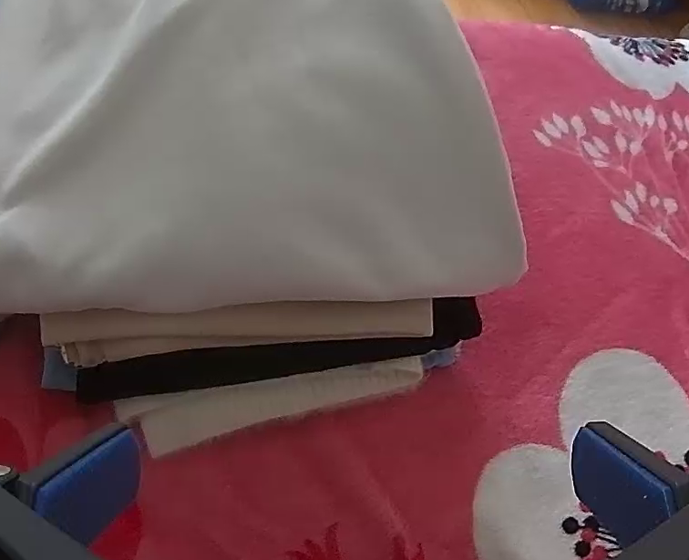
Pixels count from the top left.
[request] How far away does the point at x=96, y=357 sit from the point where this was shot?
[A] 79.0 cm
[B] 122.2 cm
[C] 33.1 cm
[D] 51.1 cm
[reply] C
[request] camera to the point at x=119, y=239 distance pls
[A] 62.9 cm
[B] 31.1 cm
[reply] B
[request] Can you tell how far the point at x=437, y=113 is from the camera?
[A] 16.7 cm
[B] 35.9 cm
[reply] B
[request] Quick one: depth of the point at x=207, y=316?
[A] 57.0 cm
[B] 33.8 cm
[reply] B
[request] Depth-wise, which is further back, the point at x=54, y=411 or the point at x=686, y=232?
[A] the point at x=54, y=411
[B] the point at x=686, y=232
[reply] B
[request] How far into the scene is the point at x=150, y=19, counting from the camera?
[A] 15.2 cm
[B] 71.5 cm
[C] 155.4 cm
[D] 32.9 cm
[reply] D
